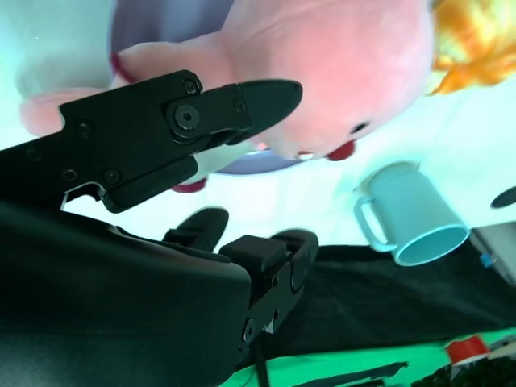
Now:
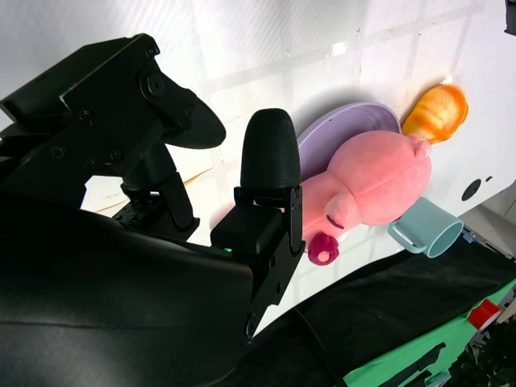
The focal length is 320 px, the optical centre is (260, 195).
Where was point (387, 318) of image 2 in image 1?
[346, 315]
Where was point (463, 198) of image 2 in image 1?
[494, 205]
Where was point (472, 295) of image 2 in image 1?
[462, 325]
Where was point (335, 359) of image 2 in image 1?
[269, 337]
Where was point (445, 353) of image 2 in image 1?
[406, 372]
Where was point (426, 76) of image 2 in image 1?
out of view
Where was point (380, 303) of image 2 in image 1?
[346, 296]
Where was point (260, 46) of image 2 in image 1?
out of view
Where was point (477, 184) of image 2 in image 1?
out of view
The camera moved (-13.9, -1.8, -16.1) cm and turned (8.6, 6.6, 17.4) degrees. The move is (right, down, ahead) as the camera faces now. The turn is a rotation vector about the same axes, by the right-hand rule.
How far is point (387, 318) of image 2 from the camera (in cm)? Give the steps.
Match in image 1: (346, 315)
Lens distortion: small
Without the rotation = (346, 315) rotated by (-8.6, -6.6, -17.4) degrees = (352, 340)
Parallax in x = 352 - 387 = -35 px
Pixels from centre = 352 - 260 = 92 px
Depth = (focal length × move right - pixels from centre × move ahead) / parallax = (320 × (-13.9) - 92 × (-16.1)) / (-35) = (-4448 - (-1481.2)) / (-35) = -2966.8 / (-35) = 84.8 cm
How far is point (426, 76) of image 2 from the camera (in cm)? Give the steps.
Match in image 1: out of view, so can't triangulate
Depth ≈ 40.7 cm
